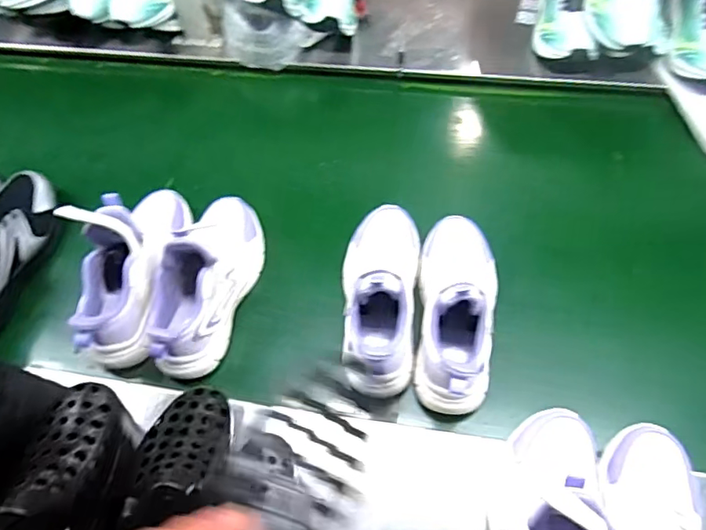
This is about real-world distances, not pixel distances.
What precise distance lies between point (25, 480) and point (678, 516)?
54.6cm

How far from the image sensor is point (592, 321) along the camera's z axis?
2.586ft

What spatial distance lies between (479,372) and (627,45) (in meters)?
0.522

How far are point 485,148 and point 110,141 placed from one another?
61.4cm

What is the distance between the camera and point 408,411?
2.162ft

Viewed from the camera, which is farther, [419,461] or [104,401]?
[419,461]

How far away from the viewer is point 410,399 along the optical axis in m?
0.660

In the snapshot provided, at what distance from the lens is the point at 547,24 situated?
84.0 centimetres

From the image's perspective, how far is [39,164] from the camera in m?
0.854

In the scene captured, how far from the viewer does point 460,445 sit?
0.567 metres

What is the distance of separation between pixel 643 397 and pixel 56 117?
1.017 meters

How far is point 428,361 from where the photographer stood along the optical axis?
60.9cm

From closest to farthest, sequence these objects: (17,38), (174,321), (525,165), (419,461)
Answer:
(419,461)
(174,321)
(525,165)
(17,38)

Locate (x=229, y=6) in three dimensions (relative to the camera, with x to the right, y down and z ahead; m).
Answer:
(-0.199, -0.416, 0.876)

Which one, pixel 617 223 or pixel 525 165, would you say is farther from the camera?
pixel 525 165

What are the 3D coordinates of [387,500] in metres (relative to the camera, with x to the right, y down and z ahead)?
(0.035, 0.240, 0.555)

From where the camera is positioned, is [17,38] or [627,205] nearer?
[627,205]

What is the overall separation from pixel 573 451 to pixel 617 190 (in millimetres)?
429

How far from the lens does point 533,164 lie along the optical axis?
2.832ft

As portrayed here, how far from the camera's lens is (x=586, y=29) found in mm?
794

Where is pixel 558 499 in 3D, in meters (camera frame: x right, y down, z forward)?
(0.200, 0.229, 0.532)

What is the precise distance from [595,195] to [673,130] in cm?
14.5

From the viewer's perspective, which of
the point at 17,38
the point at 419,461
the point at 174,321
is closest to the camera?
the point at 419,461
